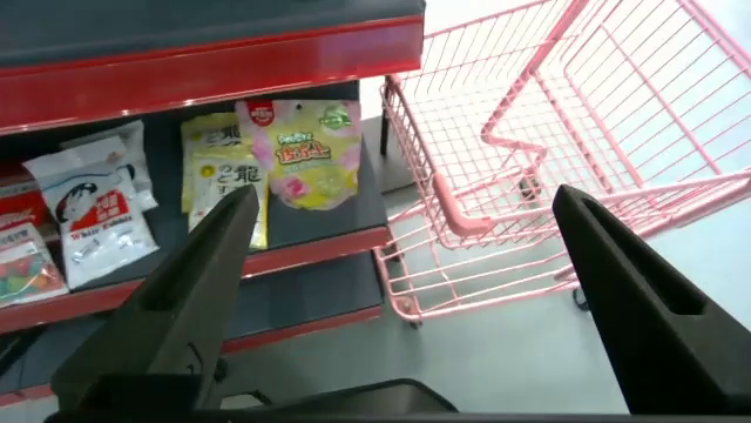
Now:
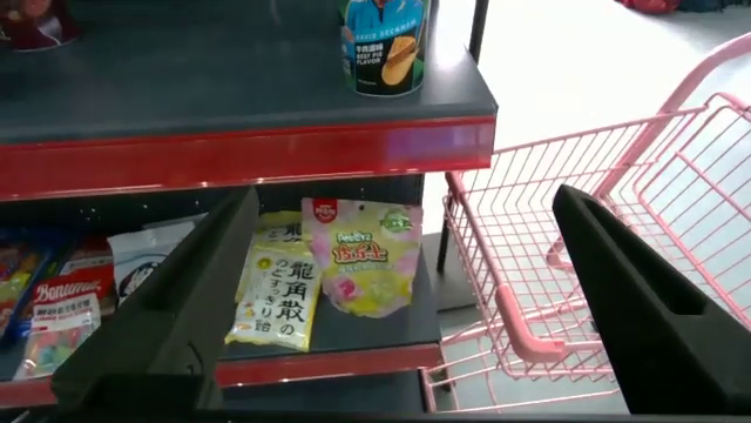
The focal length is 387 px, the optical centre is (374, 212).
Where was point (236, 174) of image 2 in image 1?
[160, 98]
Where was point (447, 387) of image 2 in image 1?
[397, 258]
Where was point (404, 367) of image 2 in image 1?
[358, 249]
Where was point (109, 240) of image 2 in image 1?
[26, 165]
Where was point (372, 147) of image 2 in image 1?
[304, 57]
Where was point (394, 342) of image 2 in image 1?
[346, 230]
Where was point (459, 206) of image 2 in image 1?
[395, 96]
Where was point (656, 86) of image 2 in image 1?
out of view
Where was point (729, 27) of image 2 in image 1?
out of view
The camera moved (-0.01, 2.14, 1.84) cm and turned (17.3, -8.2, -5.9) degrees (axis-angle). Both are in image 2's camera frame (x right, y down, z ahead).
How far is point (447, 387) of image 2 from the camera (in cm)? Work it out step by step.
In image 1: (397, 258)
Lens distortion: small
With the camera's turn undone = (397, 258) rotated by (-17.3, 8.2, 5.9) degrees = (446, 393)
Disparity in y = 393 - 387 = 6 px, too small to triangulate
Depth by eye ~ 98.3 cm
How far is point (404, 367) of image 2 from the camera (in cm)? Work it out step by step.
In image 1: (358, 249)
Lens distortion: small
With the camera's turn undone = (358, 249) rotated by (-17.3, 8.2, 5.9) degrees = (404, 376)
Disparity in y = 376 - 367 = 9 px, too small to triangulate
Depth by eye ~ 61.2 cm
